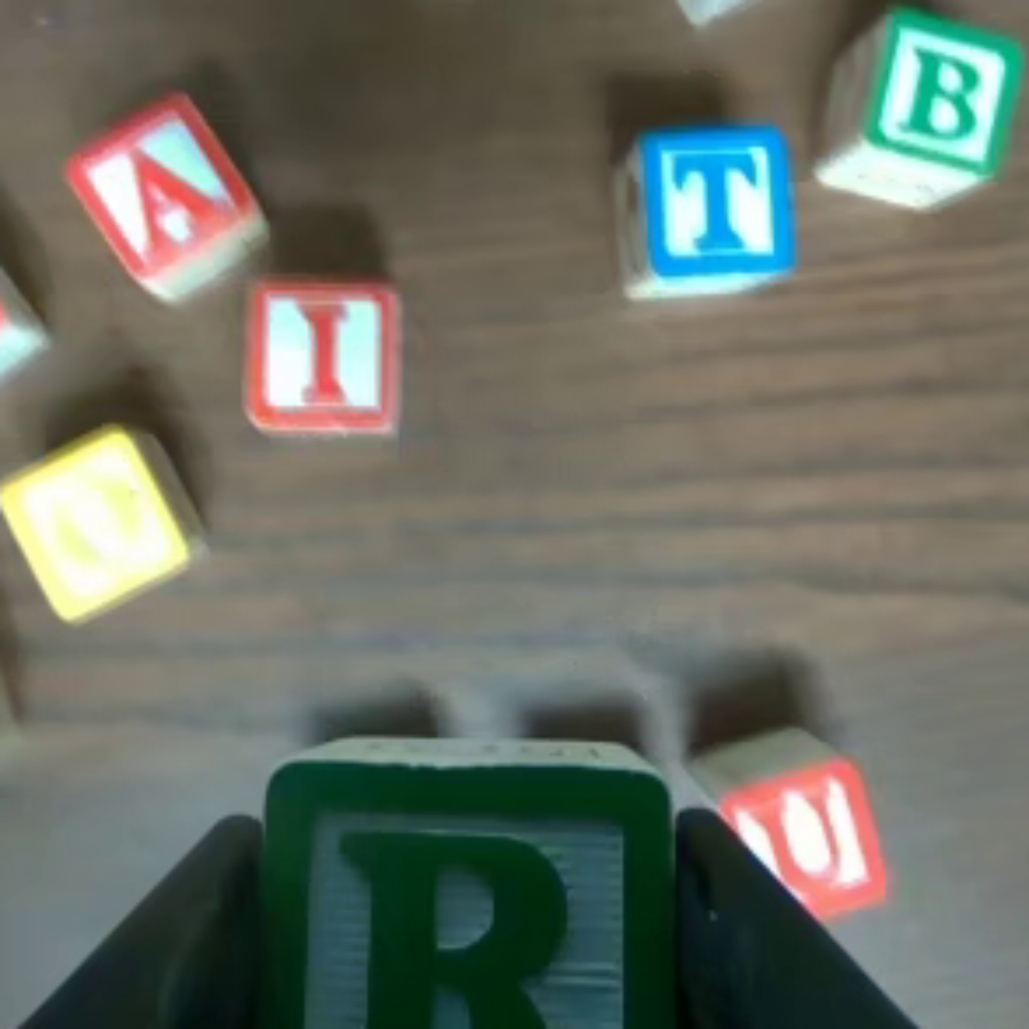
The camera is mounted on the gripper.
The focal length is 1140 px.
Is the yellow cube at pixel (99,512) skinnier than 7.1 centimetres?

yes

If the yellow cube at pixel (99,512) is the reference, is the green cube at pixel (463,880) closer to the camera or farther away?

closer

Pretend the robot grabs the green cube at pixel (463,880) and brings it to the yellow cube at pixel (99,512). Does the gripper carry it left or right in the frame?

left

To put the yellow cube at pixel (99,512) at the green cube at pixel (463,880), which way in the frame must it move? Answer with up or down.

down

